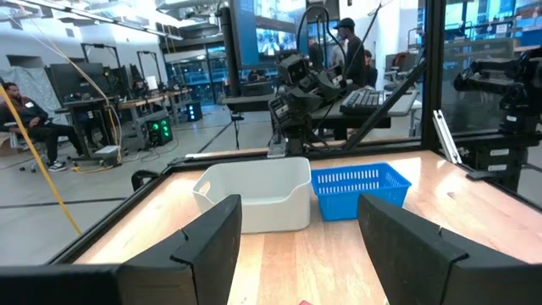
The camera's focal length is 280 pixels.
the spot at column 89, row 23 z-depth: 4.51 metres
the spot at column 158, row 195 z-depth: 0.64 metres
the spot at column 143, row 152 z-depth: 4.43 metres
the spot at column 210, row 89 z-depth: 5.43 metres
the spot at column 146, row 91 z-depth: 4.79 metres
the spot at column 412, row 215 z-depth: 0.08 metres
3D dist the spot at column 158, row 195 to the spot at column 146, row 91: 4.73 metres
